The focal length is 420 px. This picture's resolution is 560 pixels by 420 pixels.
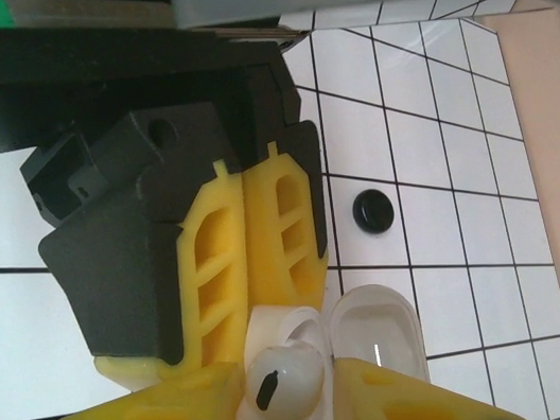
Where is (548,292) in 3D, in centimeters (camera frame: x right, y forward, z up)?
(38.3, 59.0, -11.7)

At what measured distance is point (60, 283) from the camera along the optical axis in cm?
10.4

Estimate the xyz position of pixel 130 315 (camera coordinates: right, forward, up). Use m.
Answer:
(-0.030, 0.083, -0.021)

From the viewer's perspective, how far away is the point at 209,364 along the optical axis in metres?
0.086

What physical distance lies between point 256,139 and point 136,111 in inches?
1.09

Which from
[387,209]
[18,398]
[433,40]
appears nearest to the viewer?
[18,398]

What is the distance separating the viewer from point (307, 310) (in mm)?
101

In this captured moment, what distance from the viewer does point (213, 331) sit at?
0.298 ft

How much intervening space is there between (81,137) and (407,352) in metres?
0.090

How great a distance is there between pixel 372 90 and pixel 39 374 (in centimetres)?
45.2

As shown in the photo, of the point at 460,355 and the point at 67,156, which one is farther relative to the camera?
the point at 460,355

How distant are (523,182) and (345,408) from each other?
0.669 metres

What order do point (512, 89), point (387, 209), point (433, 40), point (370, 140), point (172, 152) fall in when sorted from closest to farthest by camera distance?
point (172, 152) < point (387, 209) < point (370, 140) < point (433, 40) < point (512, 89)

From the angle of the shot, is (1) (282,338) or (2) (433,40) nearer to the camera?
(1) (282,338)

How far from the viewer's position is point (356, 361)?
86mm

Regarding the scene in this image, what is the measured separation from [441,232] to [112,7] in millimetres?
499

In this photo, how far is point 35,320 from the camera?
11.00 inches

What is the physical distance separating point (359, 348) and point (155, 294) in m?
0.054

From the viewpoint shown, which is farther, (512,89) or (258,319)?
(512,89)

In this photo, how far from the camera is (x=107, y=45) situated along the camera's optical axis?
0.224 ft

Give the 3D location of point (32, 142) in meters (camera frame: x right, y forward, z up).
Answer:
(-0.054, 0.091, 0.015)

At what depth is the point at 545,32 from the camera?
0.658 meters

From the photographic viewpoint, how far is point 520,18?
694 mm
